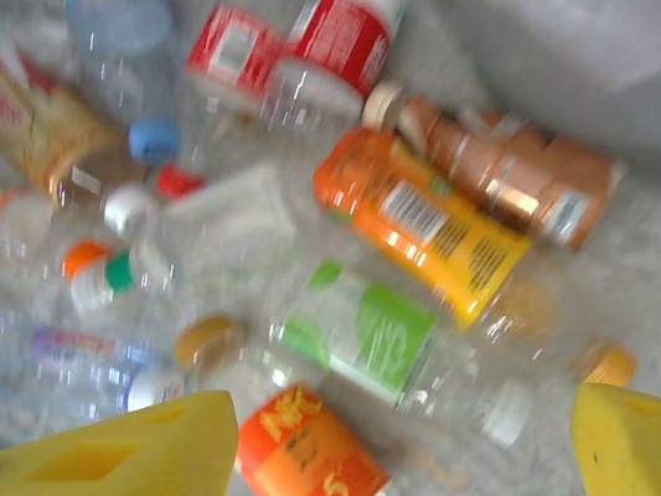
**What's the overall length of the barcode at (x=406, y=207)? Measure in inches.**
1.3 in.

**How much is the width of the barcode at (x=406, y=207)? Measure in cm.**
1.8 cm.

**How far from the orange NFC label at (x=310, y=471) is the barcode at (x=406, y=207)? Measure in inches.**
5.8 in.

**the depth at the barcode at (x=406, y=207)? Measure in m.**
0.265 m.

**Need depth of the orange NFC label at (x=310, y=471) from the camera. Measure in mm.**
247 mm.

